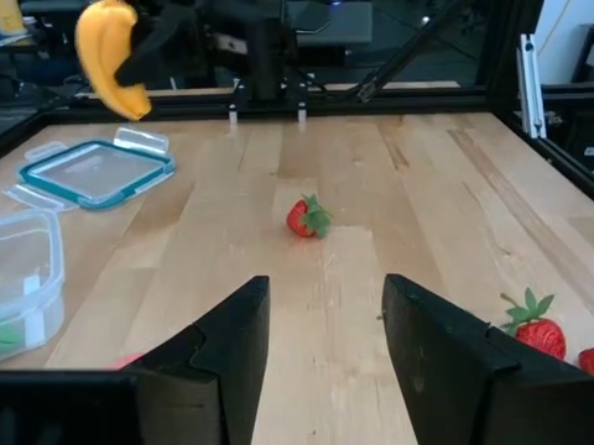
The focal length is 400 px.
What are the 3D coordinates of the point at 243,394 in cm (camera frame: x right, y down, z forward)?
(-1.0, 3.2, 7.4)

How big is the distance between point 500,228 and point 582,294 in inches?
3.65

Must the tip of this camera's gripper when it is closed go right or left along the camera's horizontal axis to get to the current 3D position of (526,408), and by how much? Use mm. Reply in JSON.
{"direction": "right", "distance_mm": 21}

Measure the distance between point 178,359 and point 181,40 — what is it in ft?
1.050

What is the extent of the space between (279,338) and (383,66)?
1.567 ft

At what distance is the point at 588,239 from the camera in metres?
0.360

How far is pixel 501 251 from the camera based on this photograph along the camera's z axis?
1.139 ft

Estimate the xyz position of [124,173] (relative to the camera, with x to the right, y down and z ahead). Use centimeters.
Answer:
(-20.8, -5.9, 47.7)

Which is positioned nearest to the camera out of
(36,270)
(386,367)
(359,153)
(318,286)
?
(386,367)

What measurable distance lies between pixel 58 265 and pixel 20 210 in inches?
8.09

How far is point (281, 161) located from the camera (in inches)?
20.01

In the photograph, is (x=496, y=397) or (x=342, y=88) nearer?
(x=496, y=397)

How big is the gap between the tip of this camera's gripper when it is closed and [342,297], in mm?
202

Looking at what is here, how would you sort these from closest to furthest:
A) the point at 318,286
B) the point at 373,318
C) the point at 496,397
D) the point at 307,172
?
the point at 496,397 < the point at 373,318 < the point at 318,286 < the point at 307,172

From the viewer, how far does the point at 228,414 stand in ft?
0.211

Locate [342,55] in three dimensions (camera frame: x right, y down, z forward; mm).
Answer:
(100, -373, 895)

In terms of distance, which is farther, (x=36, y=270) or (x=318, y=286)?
(x=36, y=270)

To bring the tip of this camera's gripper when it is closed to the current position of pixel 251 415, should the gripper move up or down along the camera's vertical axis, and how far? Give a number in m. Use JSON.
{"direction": "down", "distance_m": 0.021}

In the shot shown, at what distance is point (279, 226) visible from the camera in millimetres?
388

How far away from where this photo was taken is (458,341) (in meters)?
0.069

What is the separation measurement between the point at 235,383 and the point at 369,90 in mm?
609

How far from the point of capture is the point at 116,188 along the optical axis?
0.446 meters

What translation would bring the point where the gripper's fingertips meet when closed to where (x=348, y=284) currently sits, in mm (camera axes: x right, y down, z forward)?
(32, 29, 208)

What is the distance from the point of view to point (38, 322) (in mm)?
260

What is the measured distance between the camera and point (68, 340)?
27.5cm

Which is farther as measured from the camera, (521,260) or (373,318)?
(521,260)

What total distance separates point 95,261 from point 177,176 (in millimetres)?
165
